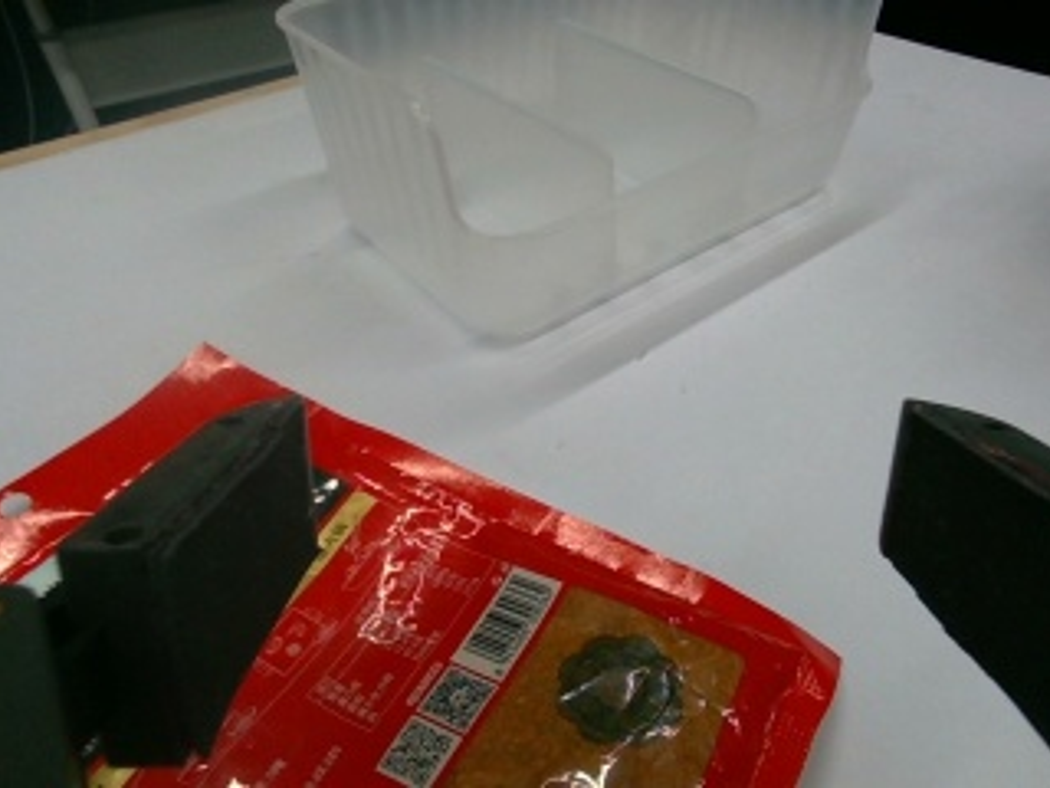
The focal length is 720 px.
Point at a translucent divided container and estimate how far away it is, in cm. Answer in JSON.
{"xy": [562, 139], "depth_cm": 25.8}
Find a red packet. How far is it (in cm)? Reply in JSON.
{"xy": [500, 651], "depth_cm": 17.4}
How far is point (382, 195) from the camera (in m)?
0.270
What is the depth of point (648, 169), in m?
0.335
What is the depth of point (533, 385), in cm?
25.5
